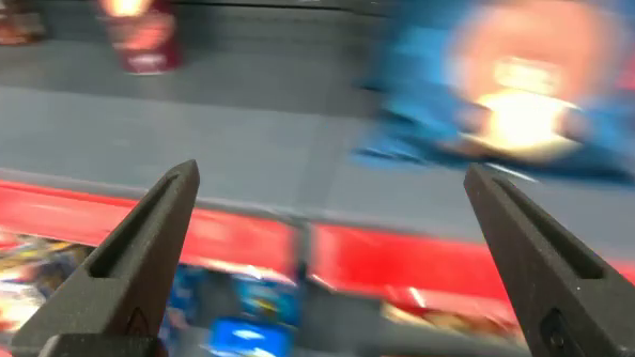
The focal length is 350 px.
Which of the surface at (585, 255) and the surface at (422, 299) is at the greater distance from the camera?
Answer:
the surface at (422, 299)
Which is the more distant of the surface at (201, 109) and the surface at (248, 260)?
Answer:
the surface at (201, 109)
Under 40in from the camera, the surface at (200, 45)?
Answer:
yes
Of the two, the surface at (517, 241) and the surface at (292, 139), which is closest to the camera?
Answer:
the surface at (517, 241)
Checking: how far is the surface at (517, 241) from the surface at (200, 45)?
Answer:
17.9in
